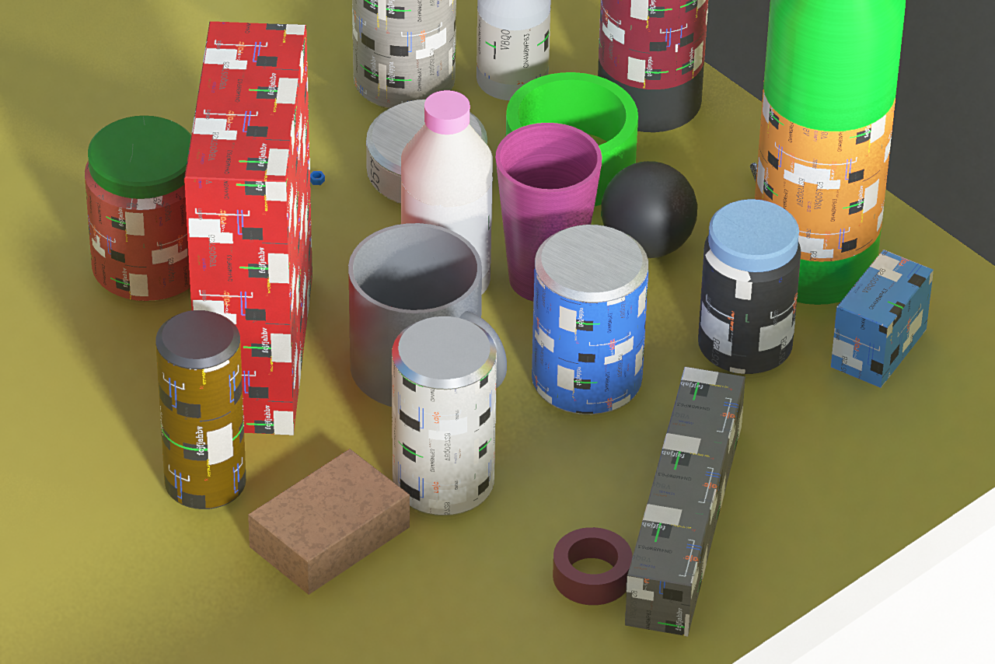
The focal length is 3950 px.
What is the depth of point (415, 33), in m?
2.790
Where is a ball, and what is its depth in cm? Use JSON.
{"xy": [651, 207], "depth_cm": 268.5}
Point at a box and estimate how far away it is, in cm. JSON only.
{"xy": [254, 207], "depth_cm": 246.4}
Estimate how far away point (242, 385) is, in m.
2.571
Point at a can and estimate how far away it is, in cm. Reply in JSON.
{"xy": [201, 409], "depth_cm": 248.3}
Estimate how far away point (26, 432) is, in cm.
259.9
